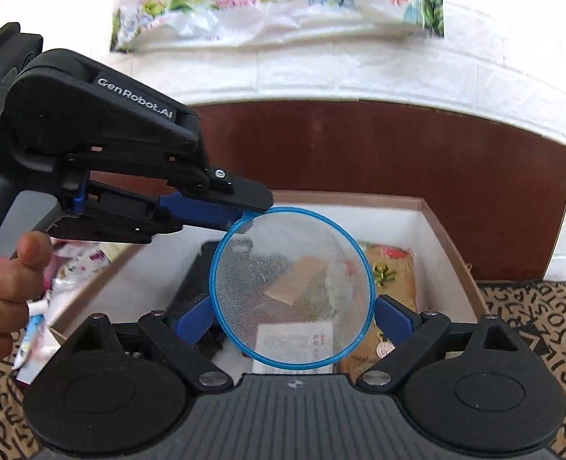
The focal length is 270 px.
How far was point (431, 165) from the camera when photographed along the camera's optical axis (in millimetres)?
302

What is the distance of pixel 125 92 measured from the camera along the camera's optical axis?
80mm

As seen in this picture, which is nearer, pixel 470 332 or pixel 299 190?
pixel 470 332

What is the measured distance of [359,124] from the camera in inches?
11.89

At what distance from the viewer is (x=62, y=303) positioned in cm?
25.1

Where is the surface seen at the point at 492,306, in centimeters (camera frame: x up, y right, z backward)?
(-10.3, 27.8, -28.4)

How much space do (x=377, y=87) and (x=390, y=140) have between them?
7.6 centimetres

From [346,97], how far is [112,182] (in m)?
0.378

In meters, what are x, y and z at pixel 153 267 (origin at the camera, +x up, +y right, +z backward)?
(-0.041, -0.142, -0.280)

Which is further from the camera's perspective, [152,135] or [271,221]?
[271,221]

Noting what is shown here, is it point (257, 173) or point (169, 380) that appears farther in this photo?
point (257, 173)

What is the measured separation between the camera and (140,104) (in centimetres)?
8.6

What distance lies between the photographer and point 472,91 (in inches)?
11.04

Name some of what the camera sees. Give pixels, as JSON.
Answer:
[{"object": "patterned cloth", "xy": [530, 317]}]

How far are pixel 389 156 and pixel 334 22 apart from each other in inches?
7.13

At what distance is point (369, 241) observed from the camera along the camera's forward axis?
34.6 centimetres

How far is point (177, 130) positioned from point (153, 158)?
1.7 cm

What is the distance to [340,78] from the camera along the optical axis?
310 millimetres
